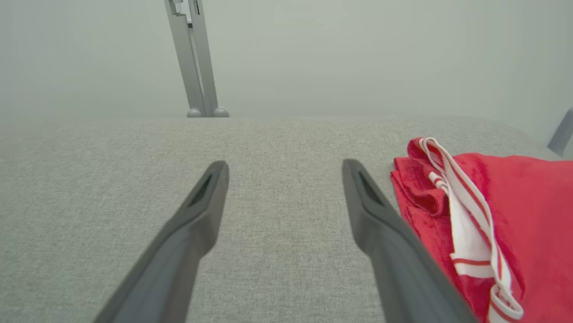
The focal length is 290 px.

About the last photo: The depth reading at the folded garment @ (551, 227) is 22.6 centimetres.
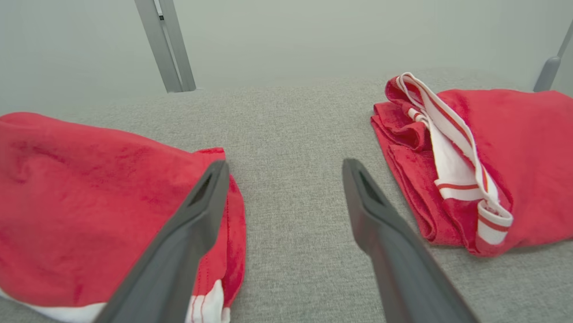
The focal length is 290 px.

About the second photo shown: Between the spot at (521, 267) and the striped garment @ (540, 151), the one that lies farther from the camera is the striped garment @ (540, 151).
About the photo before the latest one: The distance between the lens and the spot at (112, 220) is 25.6 centimetres.
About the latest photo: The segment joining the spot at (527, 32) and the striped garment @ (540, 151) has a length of 70.4 centimetres.
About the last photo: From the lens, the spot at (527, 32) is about 69.6 centimetres away.
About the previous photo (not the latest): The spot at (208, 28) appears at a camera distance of 62.4 centimetres.
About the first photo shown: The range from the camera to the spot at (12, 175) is 31.0 centimetres.
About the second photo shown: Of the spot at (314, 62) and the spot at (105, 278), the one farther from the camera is the spot at (314, 62).
